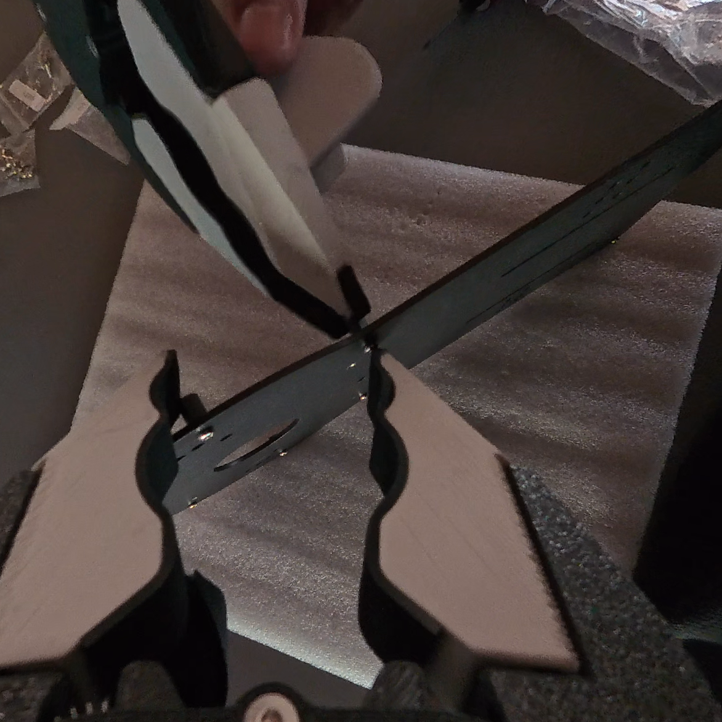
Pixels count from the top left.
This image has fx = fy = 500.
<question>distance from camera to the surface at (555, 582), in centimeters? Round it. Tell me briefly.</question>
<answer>The camera is separated from the surface at (555, 582) by 7 cm.</answer>
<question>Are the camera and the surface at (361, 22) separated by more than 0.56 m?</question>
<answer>No.</answer>
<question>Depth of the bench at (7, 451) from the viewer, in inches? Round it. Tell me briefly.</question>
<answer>The bench at (7, 451) has a depth from the camera of 11 in.</answer>
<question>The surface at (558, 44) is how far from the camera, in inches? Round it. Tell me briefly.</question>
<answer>The z-distance from the camera to the surface at (558, 44) is 12 in.</answer>
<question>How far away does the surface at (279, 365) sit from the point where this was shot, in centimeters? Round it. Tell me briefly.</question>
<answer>From the lens, the surface at (279, 365) is about 28 cm away.</answer>
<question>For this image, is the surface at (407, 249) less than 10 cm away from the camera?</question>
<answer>No.</answer>
